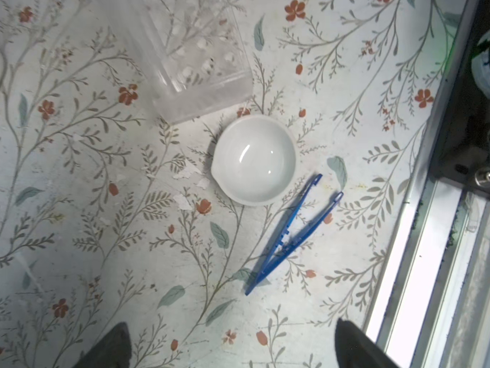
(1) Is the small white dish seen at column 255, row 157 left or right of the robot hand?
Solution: Right.
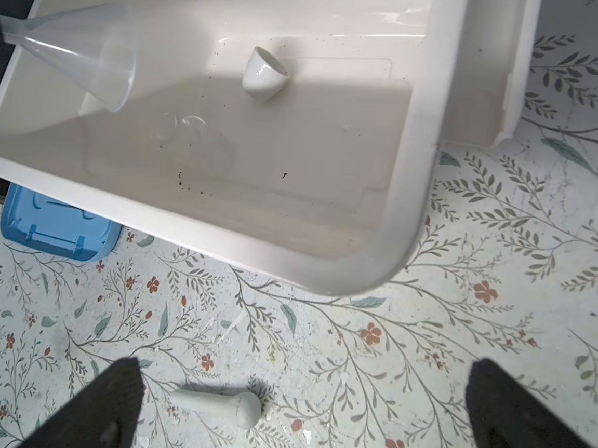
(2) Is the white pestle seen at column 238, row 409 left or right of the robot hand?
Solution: Left.
